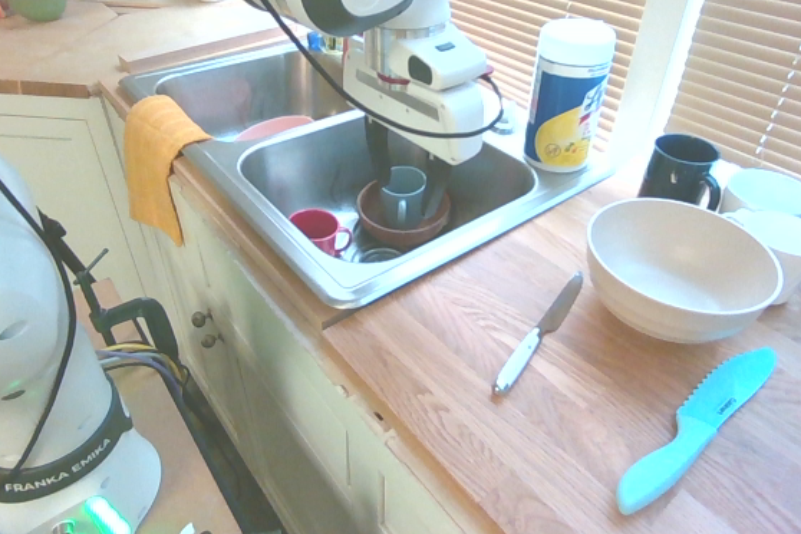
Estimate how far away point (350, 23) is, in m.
0.466
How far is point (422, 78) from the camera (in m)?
0.531
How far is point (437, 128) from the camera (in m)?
0.566
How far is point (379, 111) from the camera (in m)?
0.641
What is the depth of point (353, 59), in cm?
64.4
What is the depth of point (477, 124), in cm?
55.1
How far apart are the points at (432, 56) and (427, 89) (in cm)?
3.2
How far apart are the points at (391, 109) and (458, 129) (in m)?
0.108
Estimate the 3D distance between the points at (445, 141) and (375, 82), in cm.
12.3
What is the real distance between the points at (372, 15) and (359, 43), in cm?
16.9
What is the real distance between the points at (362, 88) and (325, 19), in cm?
19.4
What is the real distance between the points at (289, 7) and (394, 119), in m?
0.184
